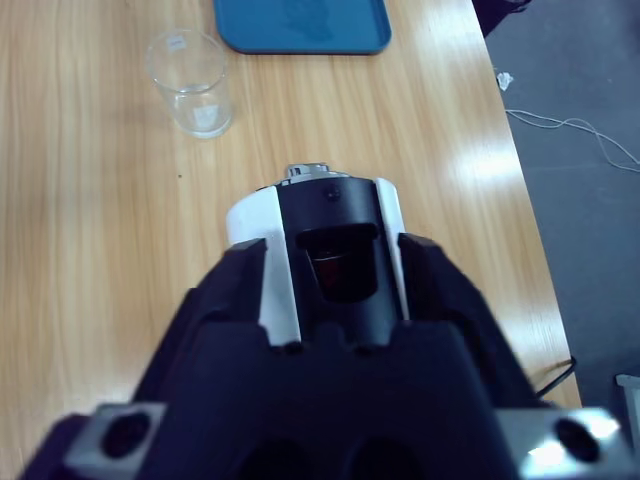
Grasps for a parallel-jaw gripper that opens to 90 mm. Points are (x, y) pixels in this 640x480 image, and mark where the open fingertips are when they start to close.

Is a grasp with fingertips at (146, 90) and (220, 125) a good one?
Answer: Yes

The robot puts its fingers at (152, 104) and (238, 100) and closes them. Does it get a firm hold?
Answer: Yes

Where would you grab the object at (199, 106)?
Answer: [[159, 114], [239, 90]]

